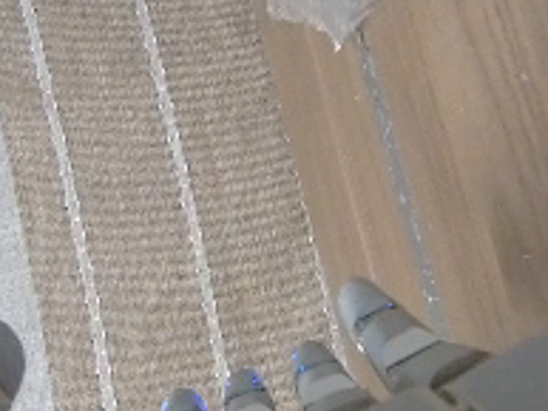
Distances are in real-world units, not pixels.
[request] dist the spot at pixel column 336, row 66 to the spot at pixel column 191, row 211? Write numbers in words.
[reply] Two hundred fifty-five millimetres.
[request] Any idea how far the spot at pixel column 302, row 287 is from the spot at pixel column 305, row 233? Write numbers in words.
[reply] Forty-six millimetres.
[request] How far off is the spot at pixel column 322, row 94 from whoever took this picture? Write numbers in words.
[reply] Four hundred twenty-four millimetres.
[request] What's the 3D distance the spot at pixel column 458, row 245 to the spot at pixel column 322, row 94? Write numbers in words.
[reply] One hundred eighty-three millimetres.
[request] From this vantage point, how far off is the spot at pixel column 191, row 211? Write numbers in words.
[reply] Five hundred ninety-three millimetres.
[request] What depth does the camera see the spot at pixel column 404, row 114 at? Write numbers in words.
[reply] Two hundred ninety-two millimetres.
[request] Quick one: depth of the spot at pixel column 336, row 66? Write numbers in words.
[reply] Three hundred seventy-seven millimetres.
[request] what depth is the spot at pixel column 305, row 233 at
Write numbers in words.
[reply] Five hundred ninety-four millimetres.
